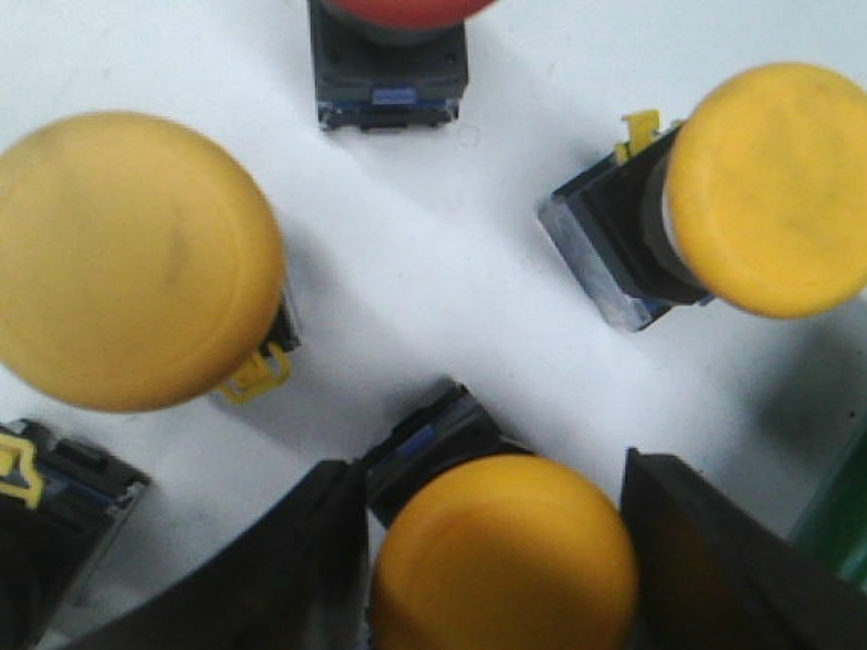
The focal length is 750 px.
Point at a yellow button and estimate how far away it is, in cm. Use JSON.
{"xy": [144, 268], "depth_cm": 9.5}
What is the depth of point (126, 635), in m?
0.070
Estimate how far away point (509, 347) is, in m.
0.181
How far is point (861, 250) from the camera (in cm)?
11.4
